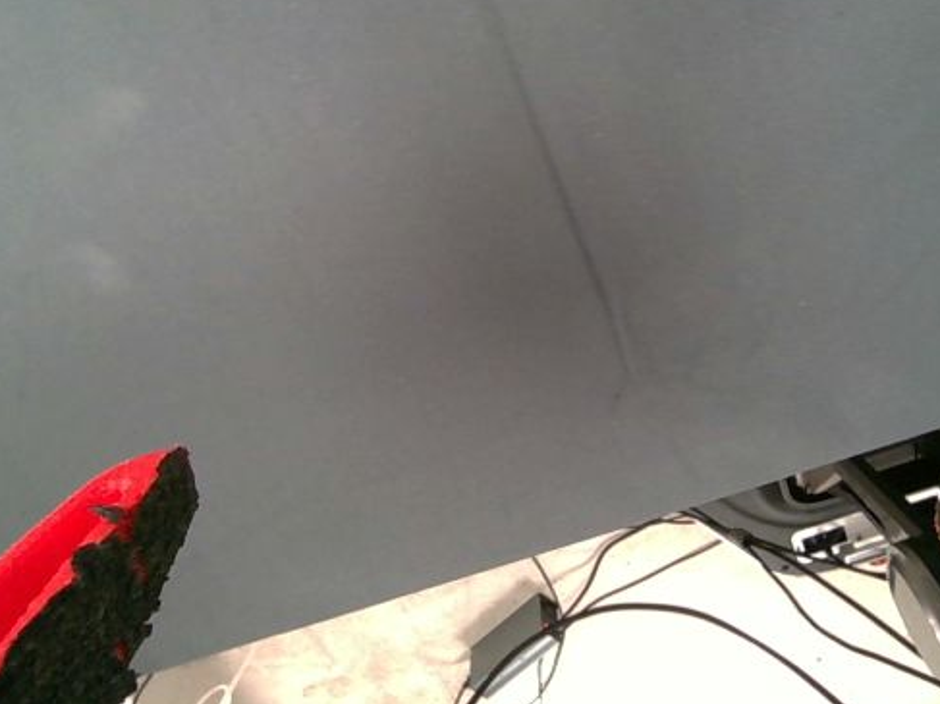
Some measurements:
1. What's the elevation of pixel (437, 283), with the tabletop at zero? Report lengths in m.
0.000
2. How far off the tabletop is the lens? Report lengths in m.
0.272
